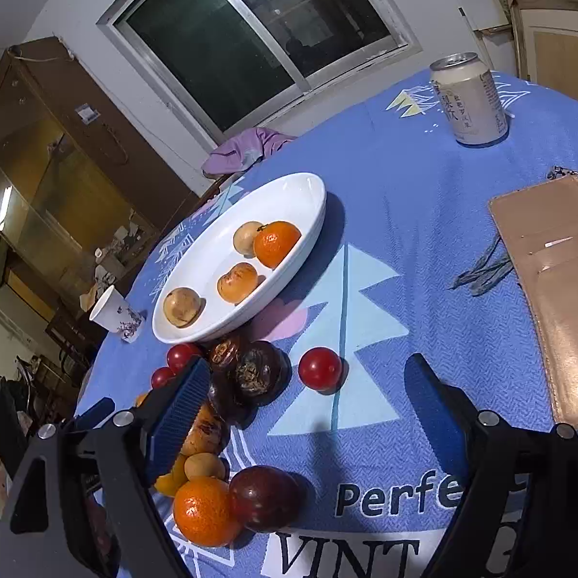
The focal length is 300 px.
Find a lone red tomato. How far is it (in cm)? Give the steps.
Pixel: (319, 368)
Edges: (298, 362), (342, 377)
Size in the image = √((342 − 298)² + (377 − 362)²) = 46 px
Actual size ≈ 2.8 cm
Depth = focal length × actual size / size in the image = 300 × 2.8 / 46 = 18.3 cm
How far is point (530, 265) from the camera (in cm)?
13.8
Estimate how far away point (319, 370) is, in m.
0.168
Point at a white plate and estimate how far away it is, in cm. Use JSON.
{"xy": [287, 197], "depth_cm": 37.1}
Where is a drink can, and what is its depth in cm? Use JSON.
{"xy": [471, 100], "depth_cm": 20.8}
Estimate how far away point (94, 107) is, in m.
0.986
